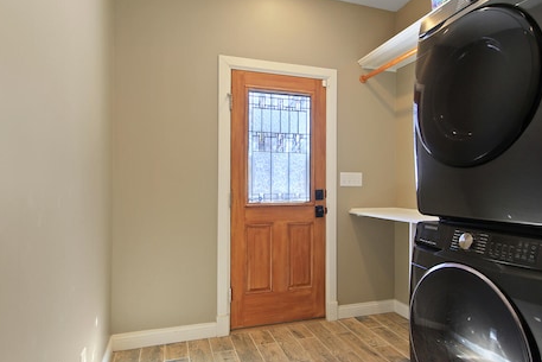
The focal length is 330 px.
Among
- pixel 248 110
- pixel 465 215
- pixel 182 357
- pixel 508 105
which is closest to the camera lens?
pixel 508 105

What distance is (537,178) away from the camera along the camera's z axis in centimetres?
88

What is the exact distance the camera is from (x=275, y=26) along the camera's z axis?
2.73 metres

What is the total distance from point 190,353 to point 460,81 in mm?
2291

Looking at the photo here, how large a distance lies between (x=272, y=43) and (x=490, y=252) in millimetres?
2289

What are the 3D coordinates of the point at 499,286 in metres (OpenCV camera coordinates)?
(0.71, 0.33, 0.96)

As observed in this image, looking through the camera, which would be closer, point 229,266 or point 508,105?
point 508,105

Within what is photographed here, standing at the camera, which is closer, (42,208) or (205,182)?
(42,208)

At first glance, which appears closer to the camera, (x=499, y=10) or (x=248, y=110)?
(x=499, y=10)

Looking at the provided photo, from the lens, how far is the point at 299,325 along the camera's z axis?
2658 mm

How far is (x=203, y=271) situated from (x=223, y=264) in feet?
0.52

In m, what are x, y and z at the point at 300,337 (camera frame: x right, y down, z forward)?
(0.23, 1.19, 2.45)

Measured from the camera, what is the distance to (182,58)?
253 cm

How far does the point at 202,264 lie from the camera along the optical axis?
2535 mm

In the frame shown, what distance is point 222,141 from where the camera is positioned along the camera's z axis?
257cm

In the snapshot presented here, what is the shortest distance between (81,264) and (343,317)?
2.11 m

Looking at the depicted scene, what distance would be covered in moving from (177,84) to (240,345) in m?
1.97

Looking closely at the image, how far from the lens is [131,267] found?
2406 millimetres

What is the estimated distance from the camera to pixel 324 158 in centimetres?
280

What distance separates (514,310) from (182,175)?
2155 mm

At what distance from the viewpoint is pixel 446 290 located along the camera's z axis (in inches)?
46.3

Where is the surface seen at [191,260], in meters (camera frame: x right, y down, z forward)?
(-0.59, 0.60, 2.52)

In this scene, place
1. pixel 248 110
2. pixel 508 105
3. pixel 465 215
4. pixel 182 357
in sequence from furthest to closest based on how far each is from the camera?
pixel 248 110
pixel 182 357
pixel 465 215
pixel 508 105
